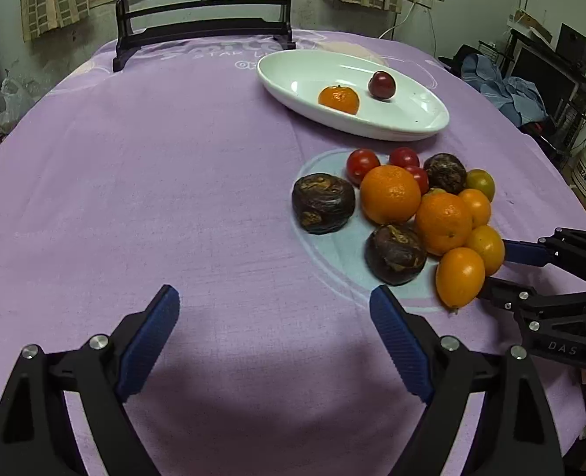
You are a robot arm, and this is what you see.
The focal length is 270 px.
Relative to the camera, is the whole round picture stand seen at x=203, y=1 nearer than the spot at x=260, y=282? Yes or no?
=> No
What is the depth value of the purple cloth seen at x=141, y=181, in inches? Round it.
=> 7 in, roughly.
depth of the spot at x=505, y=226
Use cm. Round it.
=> 21 cm, roughly.
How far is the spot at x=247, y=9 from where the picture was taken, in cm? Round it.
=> Somewhere near 80 cm.
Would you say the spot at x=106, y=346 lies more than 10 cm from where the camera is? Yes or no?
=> No
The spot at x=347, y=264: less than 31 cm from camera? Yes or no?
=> Yes
